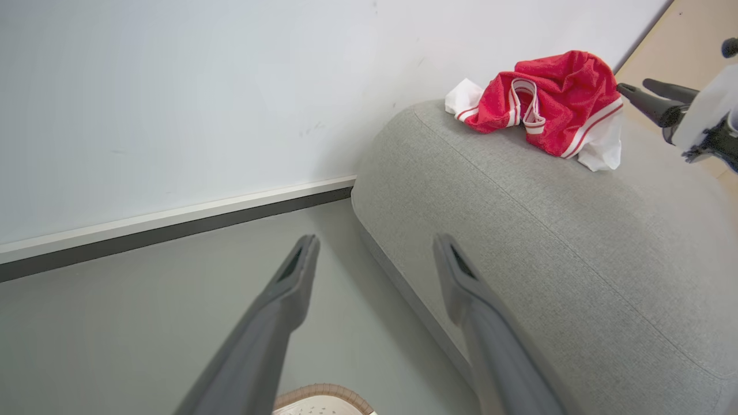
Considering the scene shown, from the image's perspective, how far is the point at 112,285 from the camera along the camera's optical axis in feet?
1.440

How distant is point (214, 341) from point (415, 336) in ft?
1.144

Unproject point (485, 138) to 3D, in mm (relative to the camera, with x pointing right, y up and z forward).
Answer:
(167, 116, 399)

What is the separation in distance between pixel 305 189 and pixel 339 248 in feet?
0.501

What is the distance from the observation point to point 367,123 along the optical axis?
610 mm

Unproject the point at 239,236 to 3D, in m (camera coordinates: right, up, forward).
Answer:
(-0.263, -0.034, 0.575)

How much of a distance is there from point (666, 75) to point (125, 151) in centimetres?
187.2

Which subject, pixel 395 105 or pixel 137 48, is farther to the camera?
pixel 395 105

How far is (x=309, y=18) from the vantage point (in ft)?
1.291

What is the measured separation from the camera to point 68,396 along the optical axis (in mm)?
333

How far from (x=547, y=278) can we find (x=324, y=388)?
27.6 cm

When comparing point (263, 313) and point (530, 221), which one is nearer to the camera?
point (263, 313)

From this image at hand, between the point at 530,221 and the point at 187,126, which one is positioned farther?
the point at 187,126

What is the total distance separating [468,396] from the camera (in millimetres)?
482

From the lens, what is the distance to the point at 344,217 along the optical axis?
2.303 feet

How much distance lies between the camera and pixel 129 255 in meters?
0.480

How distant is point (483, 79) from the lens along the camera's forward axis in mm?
729
